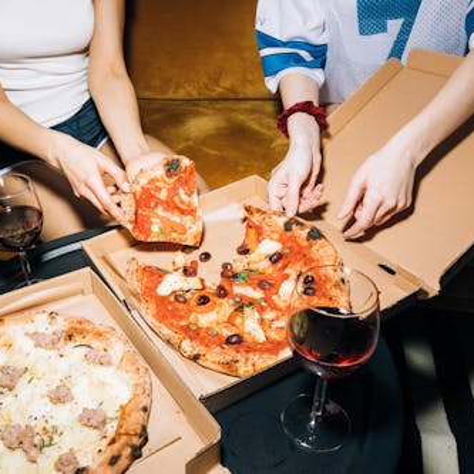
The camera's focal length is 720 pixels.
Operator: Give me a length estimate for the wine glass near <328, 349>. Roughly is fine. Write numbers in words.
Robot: One hundred sixty-six millimetres.
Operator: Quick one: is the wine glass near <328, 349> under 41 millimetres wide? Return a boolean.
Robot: False
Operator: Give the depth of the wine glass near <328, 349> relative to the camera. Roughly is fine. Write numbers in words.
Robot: Six hundred twenty-three millimetres.
